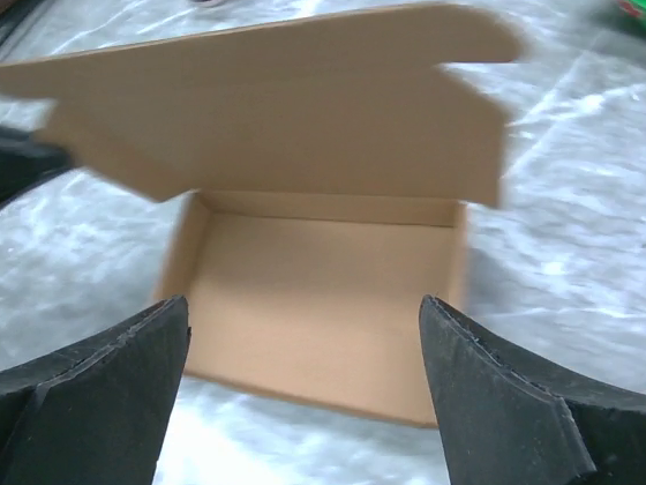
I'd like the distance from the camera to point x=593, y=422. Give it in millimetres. about 54 mm
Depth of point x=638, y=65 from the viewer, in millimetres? about 348 mm
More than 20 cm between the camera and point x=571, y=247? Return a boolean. true
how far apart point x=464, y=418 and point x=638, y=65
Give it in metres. about 0.37 m
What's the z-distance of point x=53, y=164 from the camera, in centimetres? about 25 cm
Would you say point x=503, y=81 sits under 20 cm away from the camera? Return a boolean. false
